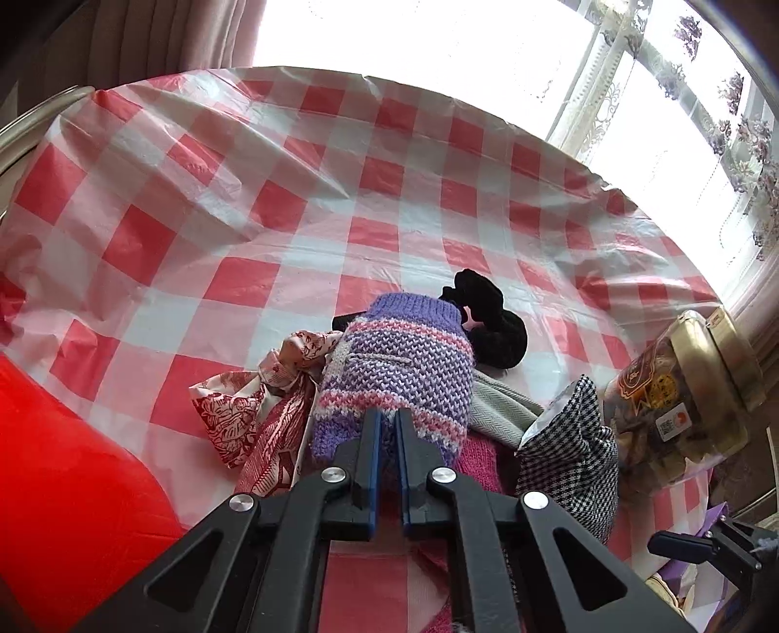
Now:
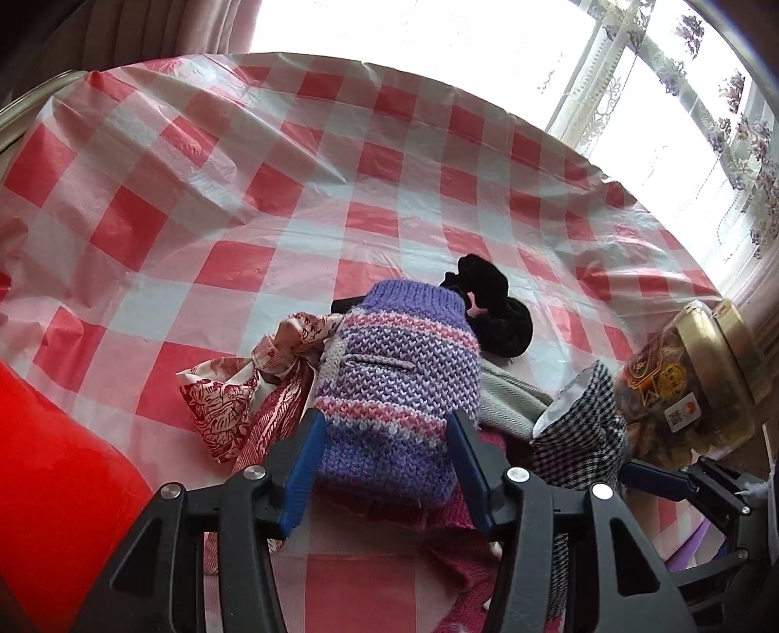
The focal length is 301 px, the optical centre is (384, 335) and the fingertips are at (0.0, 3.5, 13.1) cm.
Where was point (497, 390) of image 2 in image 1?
[490, 399]
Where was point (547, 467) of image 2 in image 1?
[533, 476]
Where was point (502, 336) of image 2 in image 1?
[497, 348]
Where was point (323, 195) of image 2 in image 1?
[326, 211]
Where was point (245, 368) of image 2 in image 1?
[252, 381]
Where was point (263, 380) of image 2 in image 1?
[269, 393]
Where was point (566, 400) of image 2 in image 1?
[554, 411]
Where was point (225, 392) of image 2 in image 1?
[234, 404]
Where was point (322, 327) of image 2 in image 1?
[322, 345]
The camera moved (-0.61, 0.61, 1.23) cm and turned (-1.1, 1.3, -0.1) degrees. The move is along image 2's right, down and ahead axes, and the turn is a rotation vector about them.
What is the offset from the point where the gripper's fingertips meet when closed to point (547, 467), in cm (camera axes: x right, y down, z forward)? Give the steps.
In image 1: (533, 476)
Lens distortion: too large to triangulate
Estimated depth ≈ 12.9 cm
Right of the camera ≈ 8.5 cm
Down from the camera ≈ 6.9 cm
From the fingertips = (right, down, depth) - fingertips = (8.5, 6.9, 12.9) - (0.0, 3.5, 13.1) = (8.5, 3.4, -0.2) cm
If I closed now, would that point be between the fingertips? no
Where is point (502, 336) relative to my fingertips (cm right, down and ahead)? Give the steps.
In image 1: (497, 348)
Lens distortion: too large to triangulate
Estimated depth ≈ 22.0 cm
Right of the camera ≈ 9.2 cm
Down from the camera ≈ 0.0 cm
From the fingertips = (right, down, depth) - fingertips = (9.2, 0.0, 22.0) - (0.0, 3.5, 13.1) = (9.2, -3.5, 8.9) cm
If I closed now, would that point be between the fingertips? no
